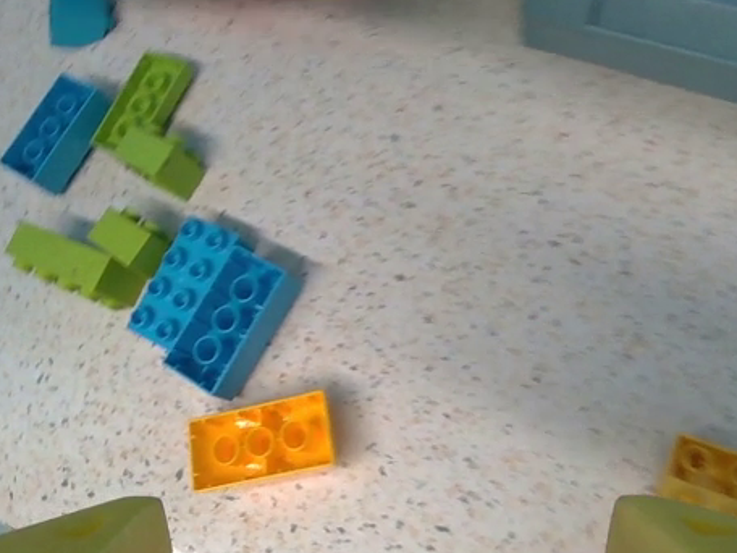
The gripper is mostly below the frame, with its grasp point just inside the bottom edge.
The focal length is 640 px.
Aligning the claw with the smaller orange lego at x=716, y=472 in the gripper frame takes 118 millimetres to the right and 83 millimetres down.
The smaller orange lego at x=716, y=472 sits 177 millimetres from the gripper's fingertips.
